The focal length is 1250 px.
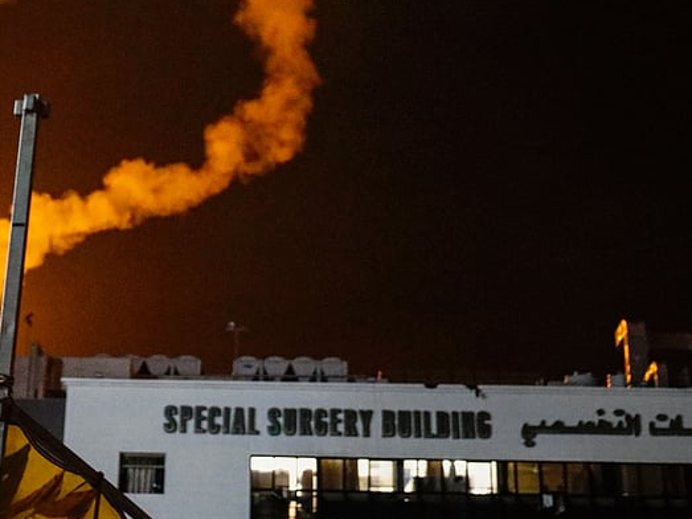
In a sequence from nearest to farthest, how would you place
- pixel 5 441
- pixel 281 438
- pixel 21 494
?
pixel 5 441
pixel 21 494
pixel 281 438

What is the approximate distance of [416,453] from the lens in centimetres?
3877

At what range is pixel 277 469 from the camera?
38.3 meters

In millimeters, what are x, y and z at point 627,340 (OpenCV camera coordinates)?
(9656, 2777, 45190)

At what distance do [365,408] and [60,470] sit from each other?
30332 mm

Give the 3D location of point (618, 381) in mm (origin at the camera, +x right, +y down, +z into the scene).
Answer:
(8802, 3960, 42661)

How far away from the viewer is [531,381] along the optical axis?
141 ft

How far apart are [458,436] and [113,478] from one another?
1052 centimetres

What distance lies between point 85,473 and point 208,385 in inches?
1190

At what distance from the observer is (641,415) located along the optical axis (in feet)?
130

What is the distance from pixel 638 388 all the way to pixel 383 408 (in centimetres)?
788

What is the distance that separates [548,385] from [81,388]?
47.3ft

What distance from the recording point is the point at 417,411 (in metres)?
39.0

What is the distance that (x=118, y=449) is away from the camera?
37681mm

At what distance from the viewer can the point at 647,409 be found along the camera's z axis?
39824 mm

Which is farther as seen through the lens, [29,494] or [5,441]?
[29,494]

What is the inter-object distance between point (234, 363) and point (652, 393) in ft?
42.5

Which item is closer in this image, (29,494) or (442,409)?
(29,494)

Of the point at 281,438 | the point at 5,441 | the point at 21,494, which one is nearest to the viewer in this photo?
the point at 5,441

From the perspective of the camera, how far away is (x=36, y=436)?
8.14 metres

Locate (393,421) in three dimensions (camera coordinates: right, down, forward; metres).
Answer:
(1.39, 4.92, 38.98)

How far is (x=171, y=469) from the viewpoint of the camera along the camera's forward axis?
37.7 metres

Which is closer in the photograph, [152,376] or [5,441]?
[5,441]
